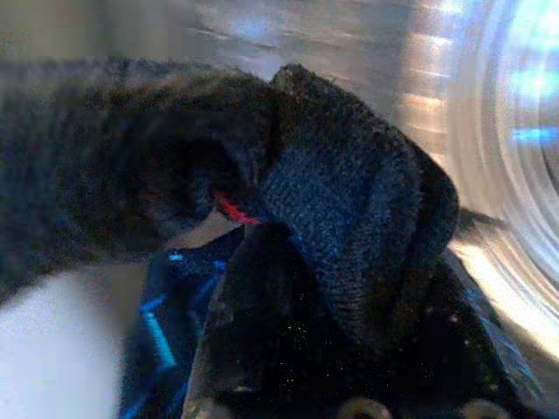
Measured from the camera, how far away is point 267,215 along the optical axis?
0.060m

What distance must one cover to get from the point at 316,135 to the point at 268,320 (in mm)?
31

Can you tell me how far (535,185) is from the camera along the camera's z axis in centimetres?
39.6

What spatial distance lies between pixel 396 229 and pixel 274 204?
0.020 m

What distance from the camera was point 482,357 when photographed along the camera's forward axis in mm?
54

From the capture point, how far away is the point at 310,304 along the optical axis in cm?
6.2

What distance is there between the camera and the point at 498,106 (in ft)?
1.254

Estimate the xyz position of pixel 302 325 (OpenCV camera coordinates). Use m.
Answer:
(0.004, 0.020, 0.060)

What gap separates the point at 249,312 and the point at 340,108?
0.037m

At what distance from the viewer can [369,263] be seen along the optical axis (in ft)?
0.180

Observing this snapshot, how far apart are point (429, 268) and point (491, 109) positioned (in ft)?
1.321

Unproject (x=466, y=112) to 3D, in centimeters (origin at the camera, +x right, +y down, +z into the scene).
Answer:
(20.7, -10.4, 39.0)

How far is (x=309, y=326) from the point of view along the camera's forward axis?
61 millimetres

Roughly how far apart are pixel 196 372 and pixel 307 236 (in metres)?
0.029

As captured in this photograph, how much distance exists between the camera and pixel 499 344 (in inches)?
2.17

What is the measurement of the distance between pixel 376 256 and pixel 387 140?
0.018m

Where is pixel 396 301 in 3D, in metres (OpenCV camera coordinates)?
(0.019, 0.016, 0.058)

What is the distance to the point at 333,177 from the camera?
0.055 metres
